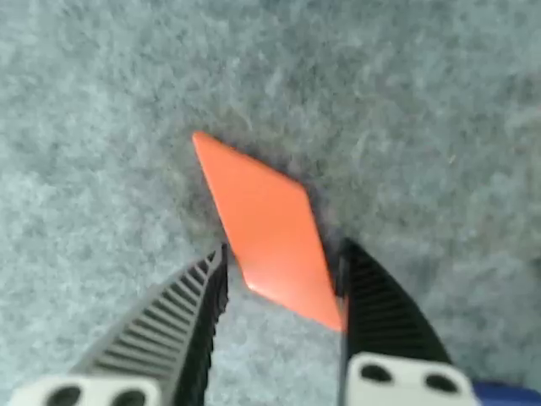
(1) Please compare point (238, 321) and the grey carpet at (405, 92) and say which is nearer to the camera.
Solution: Going with the grey carpet at (405, 92).
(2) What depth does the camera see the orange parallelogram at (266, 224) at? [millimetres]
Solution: Close to 110mm.
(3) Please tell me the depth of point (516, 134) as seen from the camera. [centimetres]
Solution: About 10.8cm from the camera.
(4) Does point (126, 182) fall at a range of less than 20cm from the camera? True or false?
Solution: true
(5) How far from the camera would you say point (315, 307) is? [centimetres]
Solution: 11.8cm, roughly.
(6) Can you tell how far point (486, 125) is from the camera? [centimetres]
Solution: That's 10.8cm.
